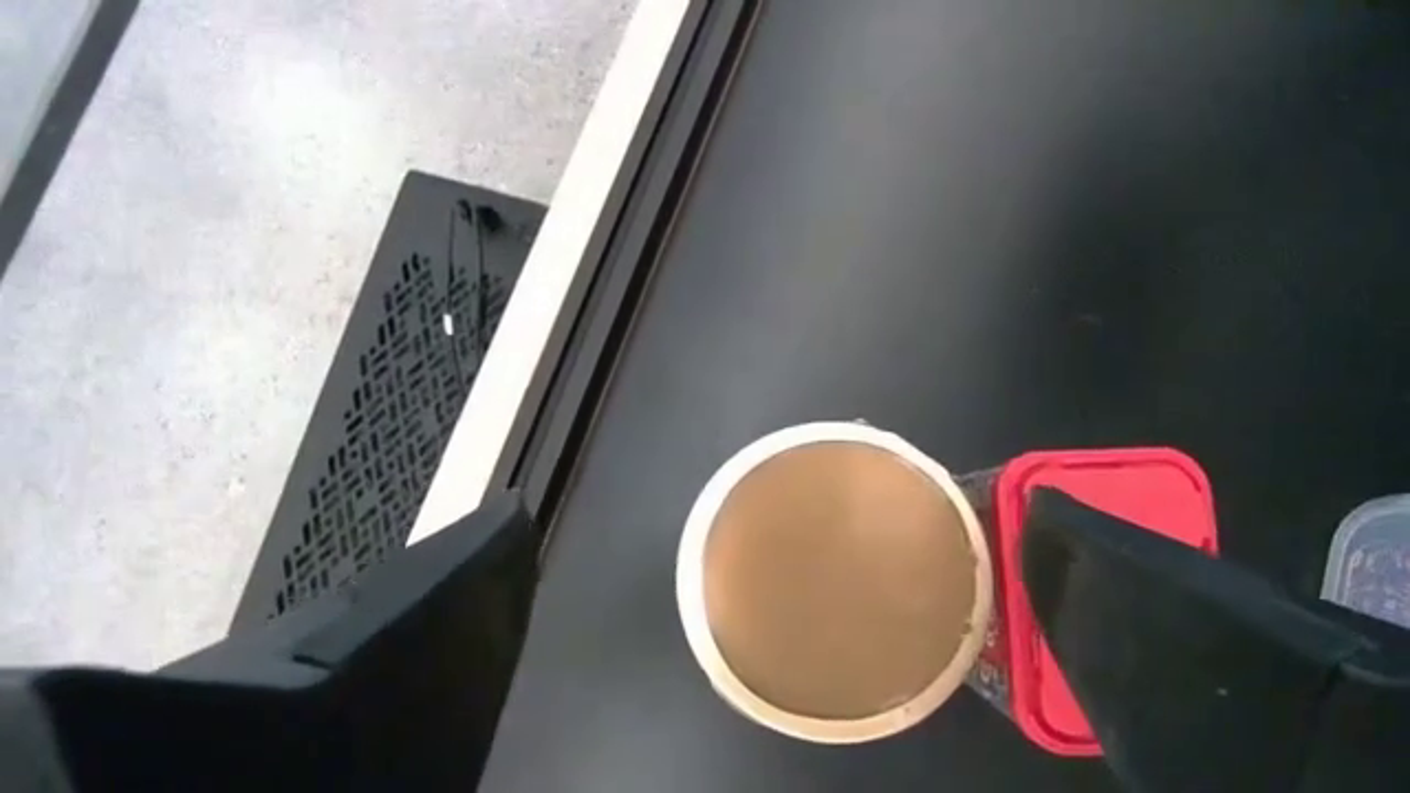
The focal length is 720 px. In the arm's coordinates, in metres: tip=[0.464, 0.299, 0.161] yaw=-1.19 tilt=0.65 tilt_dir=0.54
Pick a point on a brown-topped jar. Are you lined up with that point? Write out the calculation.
Brown-topped jar: pixel (831, 578)
Going straight down, the gripper lands at: (779, 540)
Error right in the image ≈ 0.009 m
Error up in the image ≈ -0.006 m
Image right, in the arm's axes = (cos(yaw), sin(yaw)) = (cos(-1.19), sin(-1.19)) = (0.372, -0.928)
Image up, in the arm's axes = (-sin(yaw), cos(yaw)) = (0.928, 0.372)
Move = error right · image right + error up · image up = 0.009 · (0.372, -0.928) + (-0.006) · (0.928, 0.372) = (-0.002, -0.011) m
Goal = tip + move = (0.464, 0.299) + (-0.002, -0.011) = (0.462, 0.288) m
Distance to move = √((-0.002)² + (-0.011)²) = 0.011 m
Lined up (within 0.02 m)? 0.011 < 0.02, so yes
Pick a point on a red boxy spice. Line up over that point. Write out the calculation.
Red boxy spice: pixel (1126, 487)
Going straight down, the gripper lands at: (779, 540)
Error right in the image ≈ 0.077 m
Error up in the image ≈ 0.017 m
Image right, in the arm's axes = (cos(yaw), sin(yaw)) = (cos(-1.19), sin(-1.19)) = (0.372, -0.928)
Image up, in the arm's axes = (-sin(yaw), cos(yaw)) = (0.928, 0.372)
Move = error right · image right + error up · image up = 0.077 · (0.372, -0.928) + 0.017 · (0.928, 0.372) = (0.044, -0.065) m
Goal = tip + move = (0.464, 0.299) + (0.044, -0.065) = (0.508, 0.234) m
Distance to move = √(0.044² + (-0.065)²) = 0.078 m
Lined up already (within 0.02 m)? 0.078 ≥ 0.02, so no
